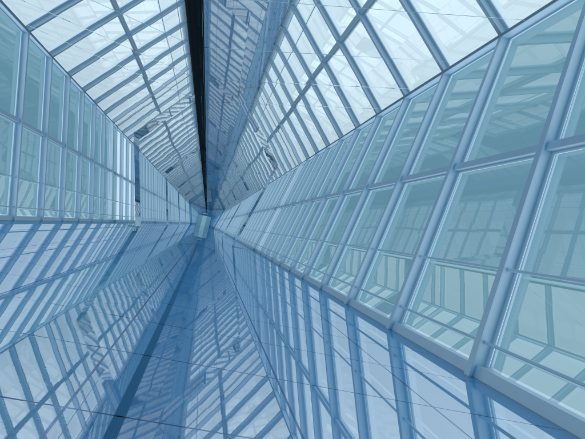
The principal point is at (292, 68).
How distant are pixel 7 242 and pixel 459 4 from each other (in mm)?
7137

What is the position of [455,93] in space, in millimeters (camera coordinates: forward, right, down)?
(39056, 13124, 1999)

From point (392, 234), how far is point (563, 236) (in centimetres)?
2106

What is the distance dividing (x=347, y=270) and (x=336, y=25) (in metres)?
19.0

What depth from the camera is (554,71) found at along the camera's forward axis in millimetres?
45451

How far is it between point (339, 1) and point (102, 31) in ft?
17.9

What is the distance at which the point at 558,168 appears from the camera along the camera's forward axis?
4153 centimetres

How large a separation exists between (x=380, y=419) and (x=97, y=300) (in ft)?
8.73

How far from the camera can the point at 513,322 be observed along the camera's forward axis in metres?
34.6

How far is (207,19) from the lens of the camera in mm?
7100

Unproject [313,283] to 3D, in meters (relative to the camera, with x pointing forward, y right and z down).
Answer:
(10.61, 0.47, 4.71)

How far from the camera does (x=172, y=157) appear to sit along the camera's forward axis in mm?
28050

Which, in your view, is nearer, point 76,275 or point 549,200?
point 76,275

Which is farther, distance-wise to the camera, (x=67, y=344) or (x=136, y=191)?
(x=136, y=191)

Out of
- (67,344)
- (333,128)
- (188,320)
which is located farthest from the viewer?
(333,128)

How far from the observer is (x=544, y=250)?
37970 millimetres

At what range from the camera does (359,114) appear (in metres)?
13.3

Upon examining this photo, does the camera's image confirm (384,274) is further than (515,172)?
No

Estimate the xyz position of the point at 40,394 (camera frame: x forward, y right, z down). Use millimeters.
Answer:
(2021, -1054, 1359)

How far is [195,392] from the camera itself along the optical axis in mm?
2421

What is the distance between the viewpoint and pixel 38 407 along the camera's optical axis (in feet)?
6.21

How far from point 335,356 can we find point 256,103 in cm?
850

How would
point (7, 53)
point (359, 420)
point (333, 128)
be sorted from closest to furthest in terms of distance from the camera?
point (359, 420) < point (333, 128) < point (7, 53)
